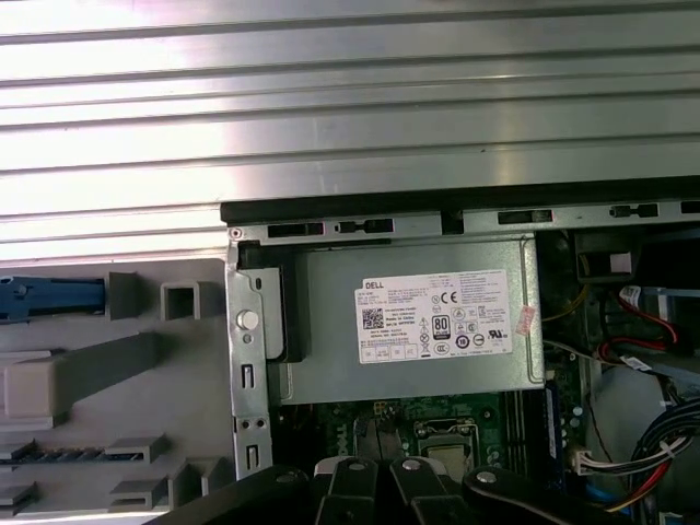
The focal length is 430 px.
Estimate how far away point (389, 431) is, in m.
0.347
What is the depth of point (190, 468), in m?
0.354
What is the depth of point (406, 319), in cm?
21.7
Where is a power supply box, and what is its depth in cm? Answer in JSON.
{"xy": [417, 324], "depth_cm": 21.7}
